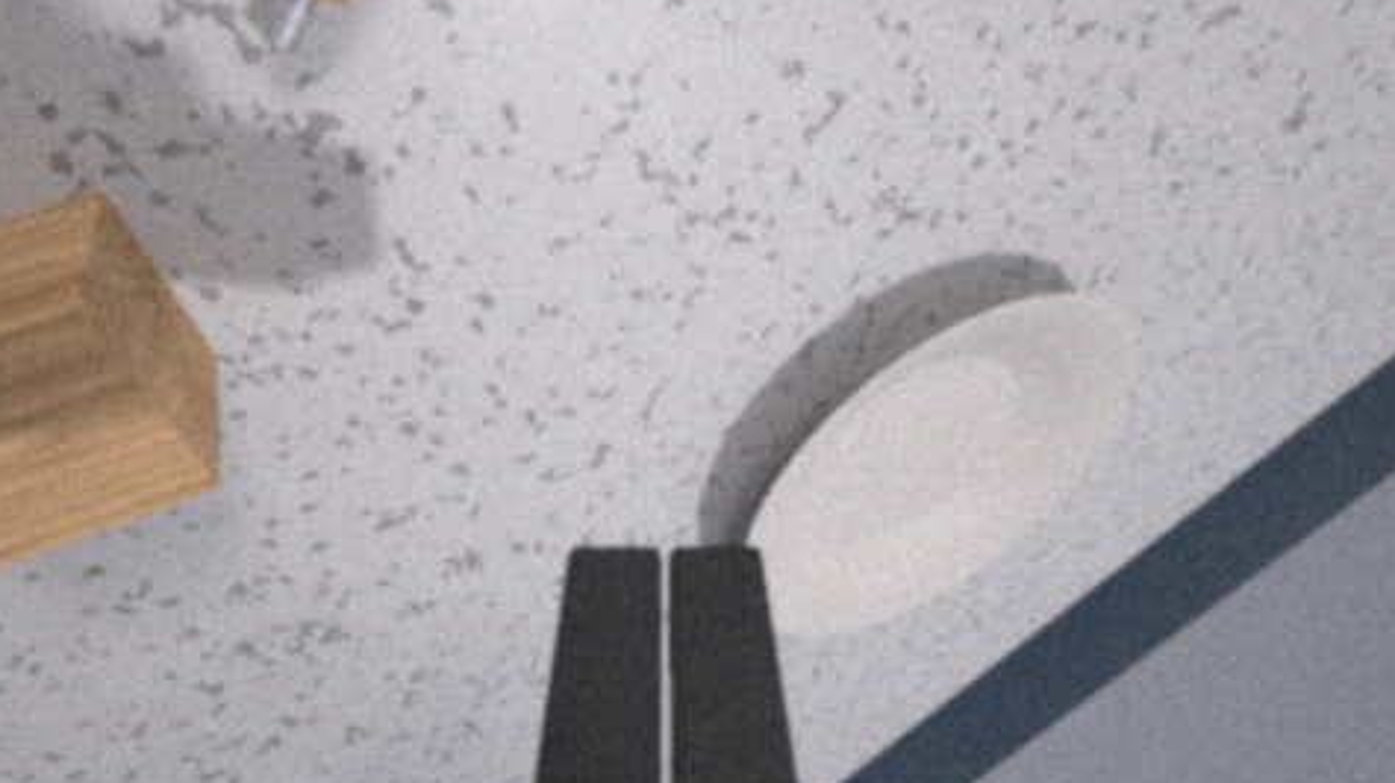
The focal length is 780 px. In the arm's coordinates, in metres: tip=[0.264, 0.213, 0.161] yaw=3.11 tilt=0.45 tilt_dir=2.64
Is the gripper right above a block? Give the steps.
Block: pixel (7, 384)
Where the gripper would land: (487, 247)
Gap right in the image ≈ -0.073 m
Gap up in the image ≈ 0.018 m, ignoring height (the point only appears below the landing spot because of the viewpoint)
Image right, in the arm's axes = (cos(yaw), sin(yaw)) = (cos(3.11), sin(3.11)) = (-1.000, 0.032)
Image up, in the arm's axes = (-sin(yaw), cos(yaw)) = (-0.032, -1.000)
Move = gap right * image right + gap up * image up = -0.073 * (-1.000, 0.032) + 0.018 * (-0.032, -1.000) = (0.072, -0.020) m
Goal = tip + move = (0.264, 0.213) + (0.072, -0.020) = (0.336, 0.193) m
Distance to move = sqrt(0.072^2 + (-0.020)^2) = 0.075 m
Lined up (within 0.02 m)? 0.075 >= 0.02, so no
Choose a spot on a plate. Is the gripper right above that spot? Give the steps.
Plate: pixel (943, 463)
Where the gripper would land: (487, 247)
Gap right in the image ≈ 0.153 m
Gap up in the image ≈ -0.130 m
Image right, in the arm's axes = (cos(yaw), sin(yaw)) = (cos(3.11), sin(3.11)) = (-1.000, 0.032)
Image up, in the arm's axes = (-sin(yaw), cos(yaw)) = (-0.032, -1.000)
Move = gap right * image right + gap up * image up = 0.153 * (-1.000, 0.032) + (-0.130) * (-0.032, -1.000) = (-0.149, 0.135) m
Goal = tip + move = (0.264, 0.213) + (-0.149, 0.135) = (0.115, 0.348) m
Distance to move = sqrt((-0.149)^2 + 0.135^2) = 0.201 m
Lined up (within 0.02 m)? 0.201 >= 0.02, so no
